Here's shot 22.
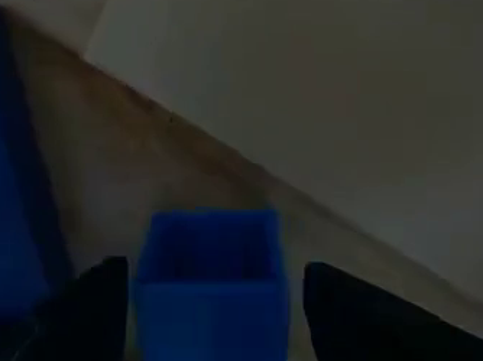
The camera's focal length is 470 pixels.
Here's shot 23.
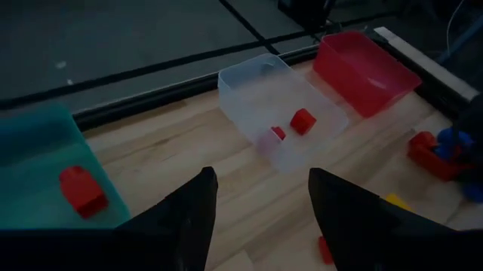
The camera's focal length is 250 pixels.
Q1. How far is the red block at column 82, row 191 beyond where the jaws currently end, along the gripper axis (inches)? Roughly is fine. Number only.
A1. 5

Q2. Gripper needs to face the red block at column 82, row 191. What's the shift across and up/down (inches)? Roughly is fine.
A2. left 7; down 4

